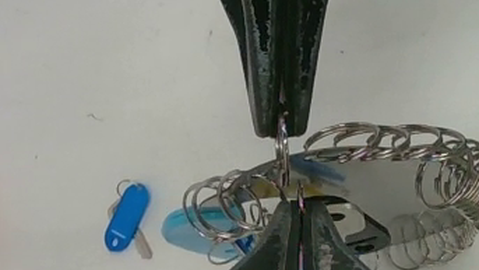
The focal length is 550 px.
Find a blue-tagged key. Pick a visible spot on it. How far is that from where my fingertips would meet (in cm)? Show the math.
Where the fingertips would meet: pixel (301, 212), depth ≈ 14.9 cm
Blue-tagged key: pixel (129, 211), depth ≈ 36.5 cm
Ahead = object depth − fingertip depth = 36.5 − 14.9 = 21.6 cm
Right of the fingertips ≈ -11.9 cm
Down from the fingertips ≈ 2.8 cm
Distance = √(ahead² + right² + down²) = √(21.6² + (-11.9)² + 2.8²) = 24.8 cm
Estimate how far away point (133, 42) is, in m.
0.433
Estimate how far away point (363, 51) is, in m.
0.356
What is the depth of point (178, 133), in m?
0.384
